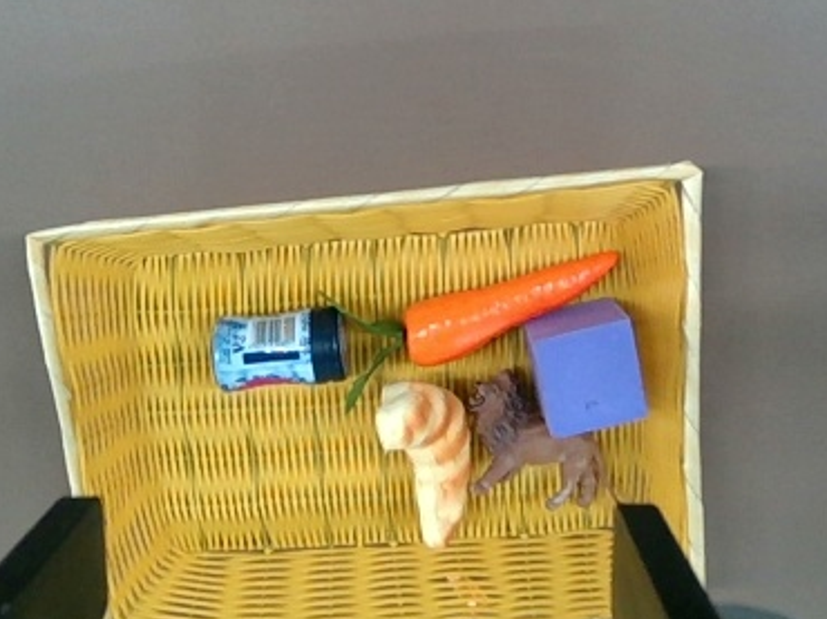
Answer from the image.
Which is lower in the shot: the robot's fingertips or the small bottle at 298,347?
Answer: The robot's fingertips.
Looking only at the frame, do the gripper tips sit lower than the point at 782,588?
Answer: No.
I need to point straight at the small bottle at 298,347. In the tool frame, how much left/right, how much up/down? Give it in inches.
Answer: 2.5 inches to the left, 2.6 inches down.
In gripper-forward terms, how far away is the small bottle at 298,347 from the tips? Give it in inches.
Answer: About 13.9 inches.
